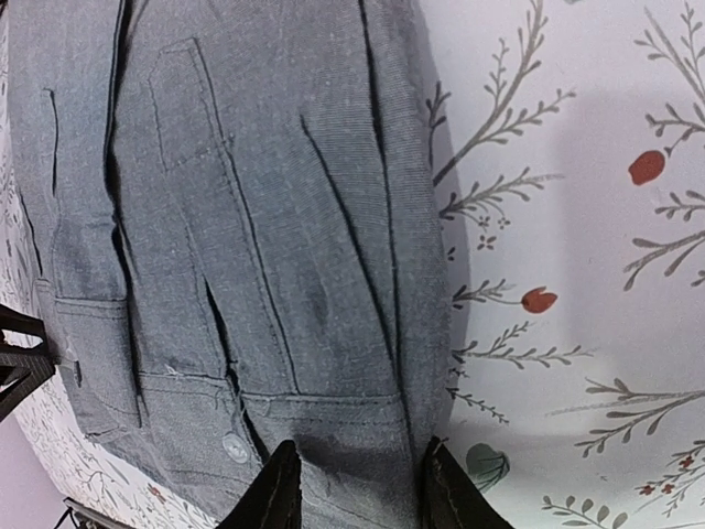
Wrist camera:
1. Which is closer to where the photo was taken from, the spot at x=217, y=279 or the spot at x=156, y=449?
the spot at x=217, y=279
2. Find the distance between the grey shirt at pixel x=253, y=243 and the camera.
3.5 in
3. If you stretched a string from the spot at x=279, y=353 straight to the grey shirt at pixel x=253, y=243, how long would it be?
1.1 in
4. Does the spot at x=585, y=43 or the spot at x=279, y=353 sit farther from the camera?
the spot at x=279, y=353
